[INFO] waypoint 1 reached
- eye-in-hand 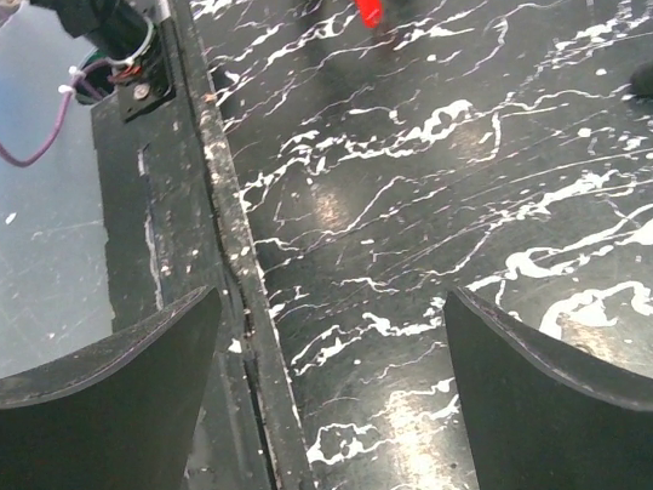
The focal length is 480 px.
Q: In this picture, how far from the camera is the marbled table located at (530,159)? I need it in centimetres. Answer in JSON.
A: {"result_cm": 32.3}
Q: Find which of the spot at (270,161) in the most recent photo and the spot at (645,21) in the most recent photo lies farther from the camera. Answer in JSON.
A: {"result": "spot at (270,161) in the most recent photo"}
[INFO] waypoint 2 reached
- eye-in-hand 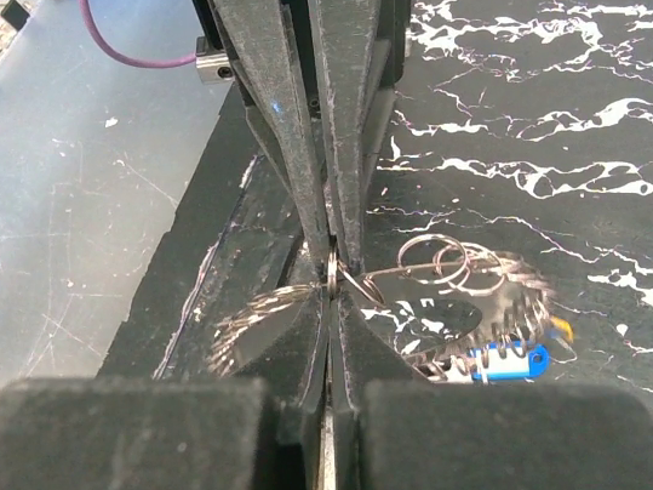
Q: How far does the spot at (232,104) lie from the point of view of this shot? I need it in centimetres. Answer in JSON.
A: {"result_cm": 45.1}
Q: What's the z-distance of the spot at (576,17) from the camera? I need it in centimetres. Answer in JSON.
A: {"result_cm": 37.5}
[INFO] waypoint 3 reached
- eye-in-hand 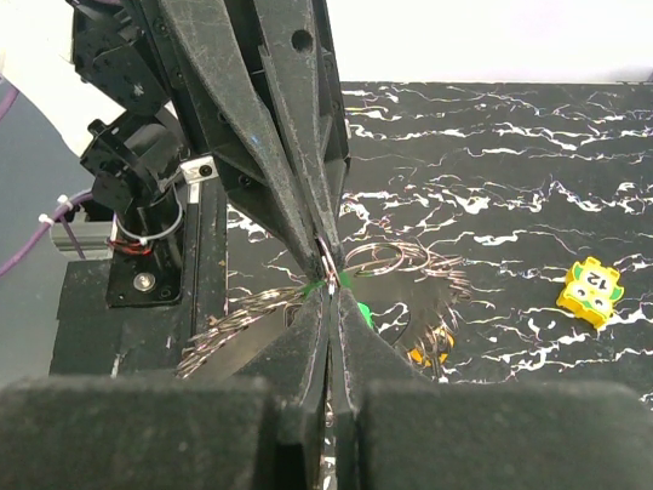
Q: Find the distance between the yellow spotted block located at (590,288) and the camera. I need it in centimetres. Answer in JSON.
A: {"result_cm": 48.7}
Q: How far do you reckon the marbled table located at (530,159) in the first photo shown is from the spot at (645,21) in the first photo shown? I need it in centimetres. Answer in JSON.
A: {"result_cm": 12.8}
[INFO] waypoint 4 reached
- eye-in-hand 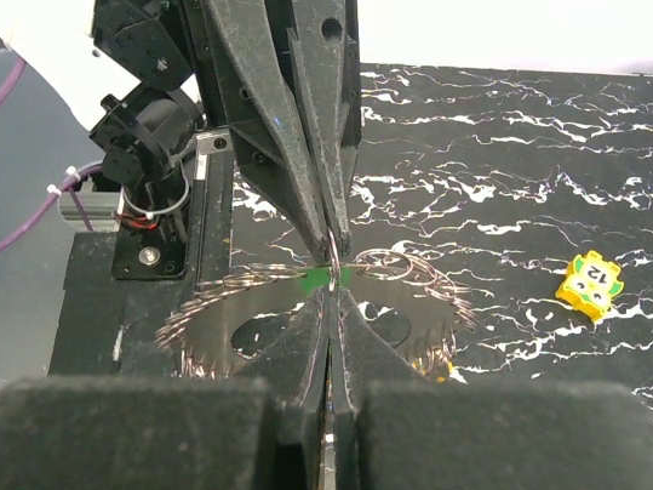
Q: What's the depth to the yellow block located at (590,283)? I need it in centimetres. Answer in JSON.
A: {"result_cm": 48.9}
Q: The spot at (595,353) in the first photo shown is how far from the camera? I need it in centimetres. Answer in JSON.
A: {"result_cm": 27.0}
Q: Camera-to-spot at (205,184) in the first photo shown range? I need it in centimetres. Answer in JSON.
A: {"result_cm": 44.4}
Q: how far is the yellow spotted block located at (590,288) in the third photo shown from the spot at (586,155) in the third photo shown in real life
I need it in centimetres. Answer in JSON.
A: {"result_cm": 23.5}
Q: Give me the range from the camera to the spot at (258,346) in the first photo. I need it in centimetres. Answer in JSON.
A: {"result_cm": 36.5}
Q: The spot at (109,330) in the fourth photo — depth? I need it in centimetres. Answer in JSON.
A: {"result_cm": 43.6}
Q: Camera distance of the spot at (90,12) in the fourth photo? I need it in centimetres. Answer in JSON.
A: {"result_cm": 30.1}
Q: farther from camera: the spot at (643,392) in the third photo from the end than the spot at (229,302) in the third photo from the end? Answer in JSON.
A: {"result": false}
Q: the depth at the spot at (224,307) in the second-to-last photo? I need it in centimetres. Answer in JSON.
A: {"result_cm": 46.6}
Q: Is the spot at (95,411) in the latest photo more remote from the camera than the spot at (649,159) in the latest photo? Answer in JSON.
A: {"result": false}
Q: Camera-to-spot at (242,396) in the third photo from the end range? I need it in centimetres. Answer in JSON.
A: {"result_cm": 3.4}
